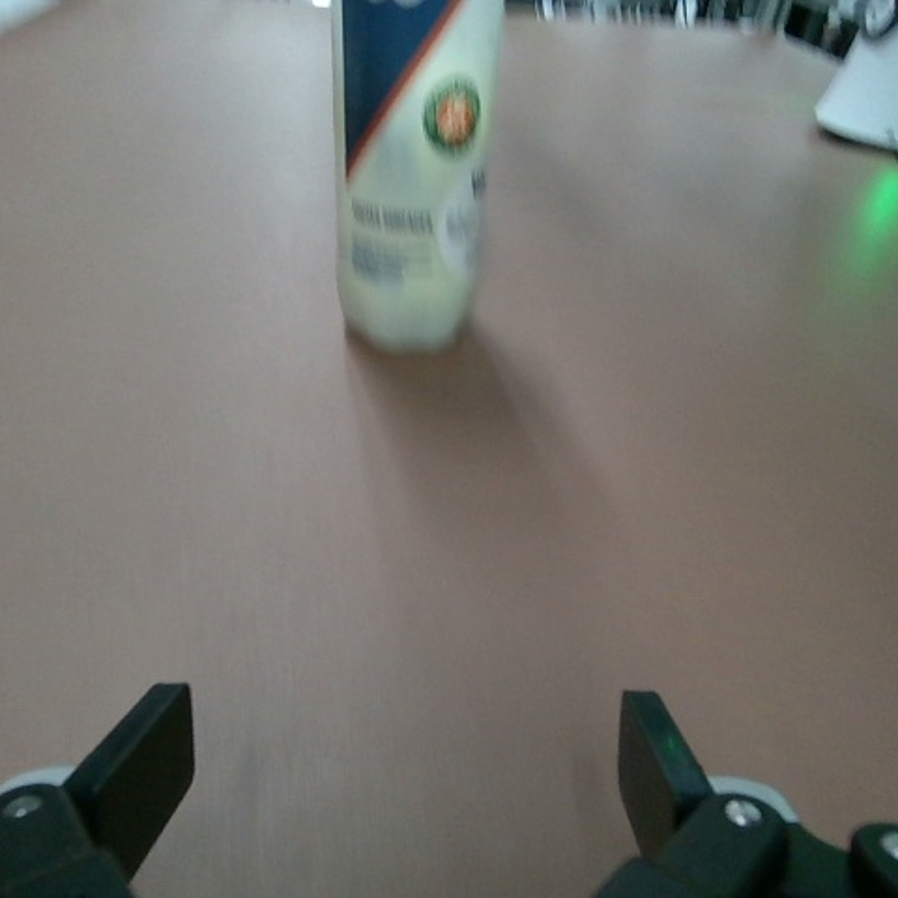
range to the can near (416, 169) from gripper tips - 10 in.
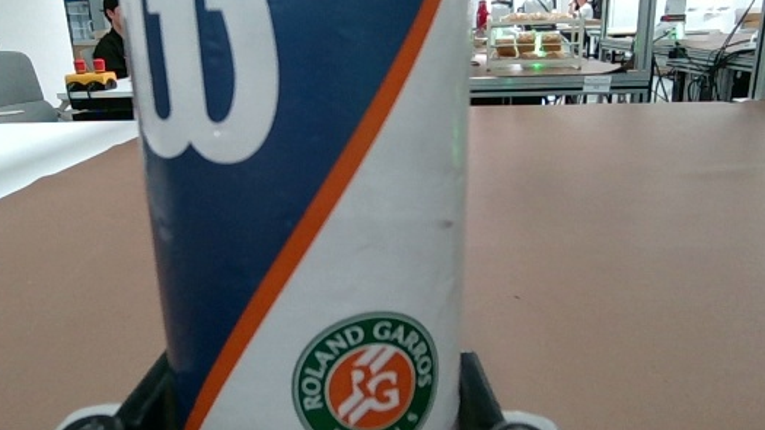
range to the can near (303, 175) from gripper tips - 4 in.
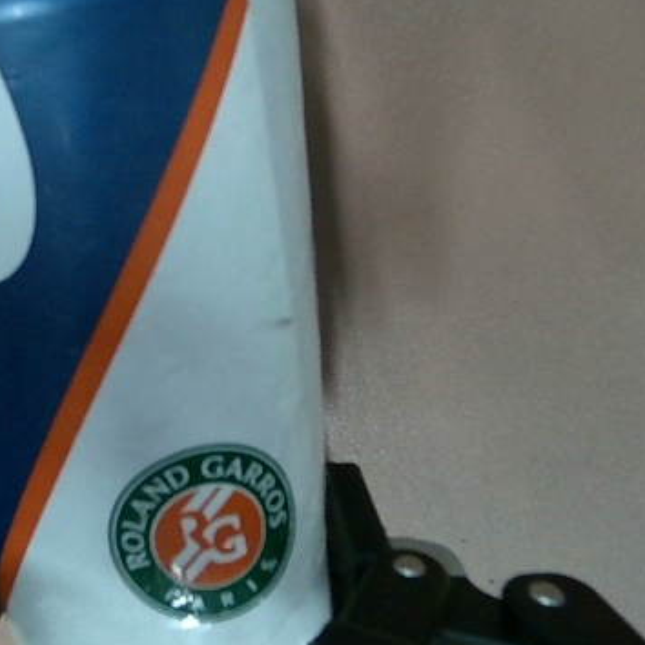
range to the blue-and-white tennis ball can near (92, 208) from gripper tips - 4 in.
